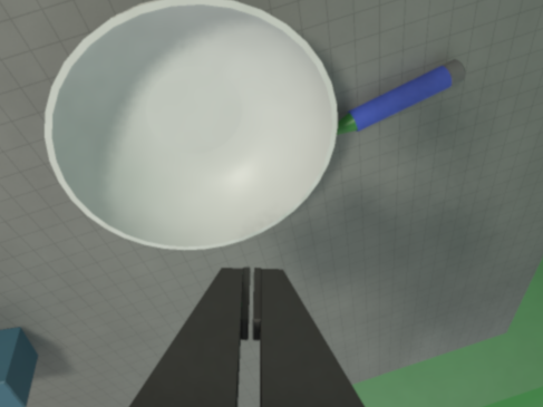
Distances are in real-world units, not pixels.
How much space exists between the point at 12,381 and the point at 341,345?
1.192 ft

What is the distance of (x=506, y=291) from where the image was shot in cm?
51.1

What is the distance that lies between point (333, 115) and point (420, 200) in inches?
7.10

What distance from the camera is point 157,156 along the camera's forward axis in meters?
0.240

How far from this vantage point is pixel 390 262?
0.398 meters

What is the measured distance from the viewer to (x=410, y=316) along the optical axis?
49.0 cm

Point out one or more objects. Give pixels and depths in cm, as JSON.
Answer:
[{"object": "bowl", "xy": [191, 123], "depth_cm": 23.2}, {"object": "marker", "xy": [403, 97], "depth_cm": 24.8}]

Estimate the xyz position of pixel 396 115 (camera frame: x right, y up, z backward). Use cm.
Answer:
(9.1, 6.5, -27.4)

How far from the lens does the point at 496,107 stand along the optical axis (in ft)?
0.963

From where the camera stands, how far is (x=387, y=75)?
25.0 centimetres

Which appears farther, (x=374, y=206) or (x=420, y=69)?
(x=374, y=206)

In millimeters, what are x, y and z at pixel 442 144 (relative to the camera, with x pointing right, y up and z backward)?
(137, 48, -305)

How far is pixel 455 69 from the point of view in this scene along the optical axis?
0.245 meters

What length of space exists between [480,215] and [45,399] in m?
0.504

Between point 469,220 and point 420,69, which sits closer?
point 420,69

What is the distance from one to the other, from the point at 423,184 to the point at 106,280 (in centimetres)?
28.4

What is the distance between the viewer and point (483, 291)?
49.4 centimetres
